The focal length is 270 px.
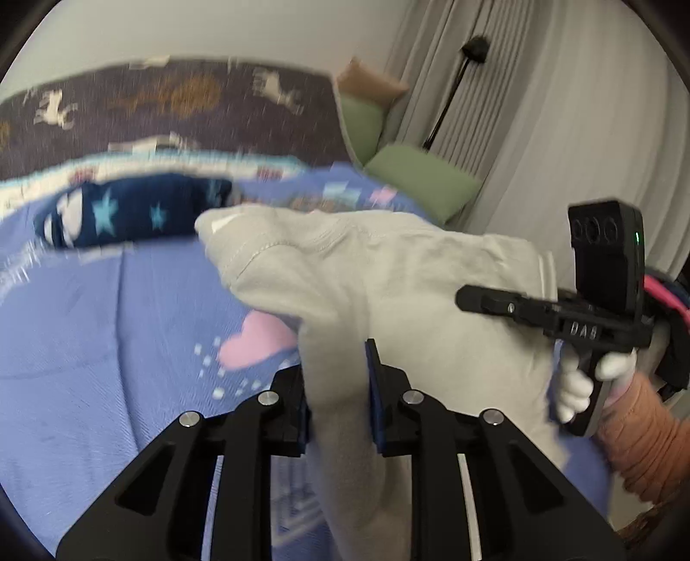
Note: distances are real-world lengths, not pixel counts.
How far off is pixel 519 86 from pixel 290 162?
111.5 cm

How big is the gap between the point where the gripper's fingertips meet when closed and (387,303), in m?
0.042

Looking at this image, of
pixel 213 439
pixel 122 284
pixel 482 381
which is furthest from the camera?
pixel 122 284

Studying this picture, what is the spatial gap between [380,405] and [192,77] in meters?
1.174

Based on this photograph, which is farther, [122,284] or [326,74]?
[326,74]

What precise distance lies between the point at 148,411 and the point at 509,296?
244mm

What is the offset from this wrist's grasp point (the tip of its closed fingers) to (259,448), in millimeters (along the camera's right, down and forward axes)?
(-21, 9, -73)

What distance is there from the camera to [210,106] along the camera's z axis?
2.420 ft

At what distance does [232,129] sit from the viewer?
792mm

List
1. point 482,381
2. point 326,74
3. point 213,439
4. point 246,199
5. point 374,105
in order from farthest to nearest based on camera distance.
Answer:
point 374,105
point 326,74
point 246,199
point 482,381
point 213,439

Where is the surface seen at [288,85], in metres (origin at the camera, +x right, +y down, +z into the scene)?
(-0.235, -0.861, 0.926)

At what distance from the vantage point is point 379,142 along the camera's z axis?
1.426 m

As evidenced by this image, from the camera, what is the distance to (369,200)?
622 mm

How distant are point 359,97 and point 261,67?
0.559 metres

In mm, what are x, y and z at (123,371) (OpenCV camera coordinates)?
(-148, 62, 127)

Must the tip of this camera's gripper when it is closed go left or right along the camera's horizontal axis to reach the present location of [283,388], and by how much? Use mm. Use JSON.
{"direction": "left", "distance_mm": 21}

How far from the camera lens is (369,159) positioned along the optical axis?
4.230 feet

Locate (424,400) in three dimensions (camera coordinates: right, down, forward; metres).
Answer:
(0.028, 0.040, 0.080)

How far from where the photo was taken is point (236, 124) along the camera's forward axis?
2.628ft

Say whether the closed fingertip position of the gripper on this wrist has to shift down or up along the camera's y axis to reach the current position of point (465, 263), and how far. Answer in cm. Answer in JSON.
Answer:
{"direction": "up", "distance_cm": 4.8}

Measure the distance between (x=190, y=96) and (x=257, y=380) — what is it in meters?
1.041

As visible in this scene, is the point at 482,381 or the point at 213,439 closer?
the point at 213,439

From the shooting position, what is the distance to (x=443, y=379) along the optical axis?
0.455ft

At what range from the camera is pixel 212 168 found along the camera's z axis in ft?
2.061

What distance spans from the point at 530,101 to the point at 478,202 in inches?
23.62

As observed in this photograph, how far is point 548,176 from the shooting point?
0.829m

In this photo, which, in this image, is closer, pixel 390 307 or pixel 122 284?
pixel 390 307
